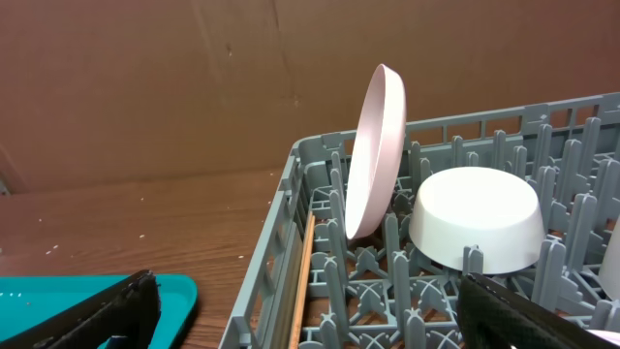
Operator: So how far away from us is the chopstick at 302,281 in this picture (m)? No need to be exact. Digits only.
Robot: 0.32
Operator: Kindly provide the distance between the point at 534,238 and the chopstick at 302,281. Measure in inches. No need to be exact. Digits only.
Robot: 8
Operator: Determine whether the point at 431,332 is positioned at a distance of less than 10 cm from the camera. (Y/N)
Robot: N
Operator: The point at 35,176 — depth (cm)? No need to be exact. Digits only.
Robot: 81
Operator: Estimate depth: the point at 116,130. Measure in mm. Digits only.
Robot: 695
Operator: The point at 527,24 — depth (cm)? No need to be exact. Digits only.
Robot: 48
